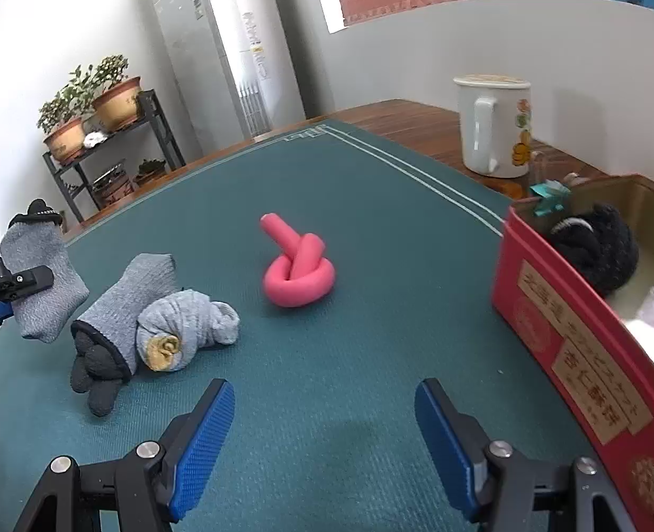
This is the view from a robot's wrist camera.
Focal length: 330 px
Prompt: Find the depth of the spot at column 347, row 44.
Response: 84 cm

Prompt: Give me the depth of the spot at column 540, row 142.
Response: 36 cm

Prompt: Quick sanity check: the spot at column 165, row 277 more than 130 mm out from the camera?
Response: yep

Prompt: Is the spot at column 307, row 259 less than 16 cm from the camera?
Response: nope

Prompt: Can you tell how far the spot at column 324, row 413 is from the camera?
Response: 14 cm

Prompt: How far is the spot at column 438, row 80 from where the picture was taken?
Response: 54 cm

